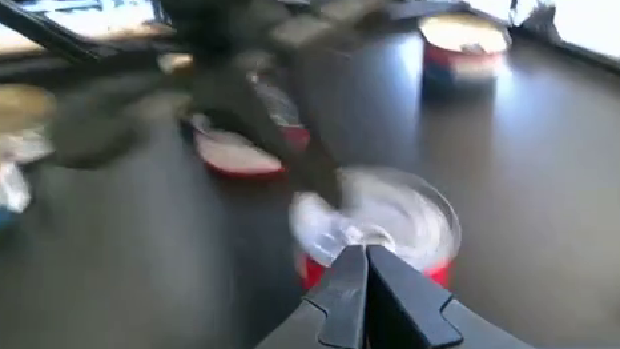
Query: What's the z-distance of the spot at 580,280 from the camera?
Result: 9.0 in
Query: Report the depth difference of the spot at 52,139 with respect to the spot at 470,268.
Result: -3.1 in
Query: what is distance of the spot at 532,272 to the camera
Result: 9.3 in
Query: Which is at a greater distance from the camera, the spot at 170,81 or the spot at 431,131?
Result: the spot at 431,131
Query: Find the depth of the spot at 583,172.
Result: 12.4 in
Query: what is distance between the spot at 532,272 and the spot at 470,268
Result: 1.4 in
